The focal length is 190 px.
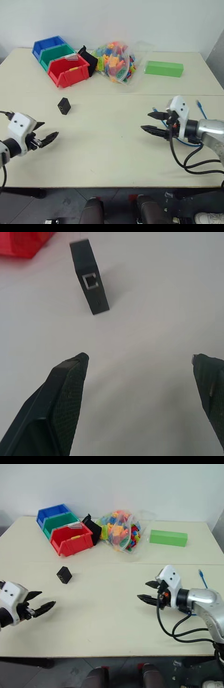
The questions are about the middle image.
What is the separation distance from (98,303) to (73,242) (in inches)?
2.52

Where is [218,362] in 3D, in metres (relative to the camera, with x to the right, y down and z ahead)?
(0.045, 0.008, 0.075)

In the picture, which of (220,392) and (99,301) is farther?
(99,301)

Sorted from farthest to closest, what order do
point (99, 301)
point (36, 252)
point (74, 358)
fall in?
1. point (36, 252)
2. point (99, 301)
3. point (74, 358)

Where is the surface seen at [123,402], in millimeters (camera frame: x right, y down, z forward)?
(7, 37, 116)

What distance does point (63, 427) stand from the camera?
0.067m

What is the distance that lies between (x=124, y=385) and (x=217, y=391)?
0.064m

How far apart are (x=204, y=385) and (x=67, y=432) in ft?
0.202

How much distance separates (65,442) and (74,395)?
0.018m

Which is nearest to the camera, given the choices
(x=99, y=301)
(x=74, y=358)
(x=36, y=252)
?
(x=74, y=358)

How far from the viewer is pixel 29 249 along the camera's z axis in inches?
11.01

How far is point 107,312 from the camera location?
19.3 centimetres

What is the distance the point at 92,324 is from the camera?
189mm

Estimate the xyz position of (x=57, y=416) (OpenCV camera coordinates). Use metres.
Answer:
(-0.018, 0.024, 0.063)

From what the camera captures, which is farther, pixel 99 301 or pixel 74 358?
pixel 99 301

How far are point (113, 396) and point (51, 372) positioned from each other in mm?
54

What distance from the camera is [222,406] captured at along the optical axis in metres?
0.067

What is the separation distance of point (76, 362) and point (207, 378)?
0.060m

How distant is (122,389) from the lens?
0.401 feet

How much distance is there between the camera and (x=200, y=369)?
0.086 meters

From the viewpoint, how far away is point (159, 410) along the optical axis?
0.106 meters

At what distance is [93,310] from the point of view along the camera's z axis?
19.1cm
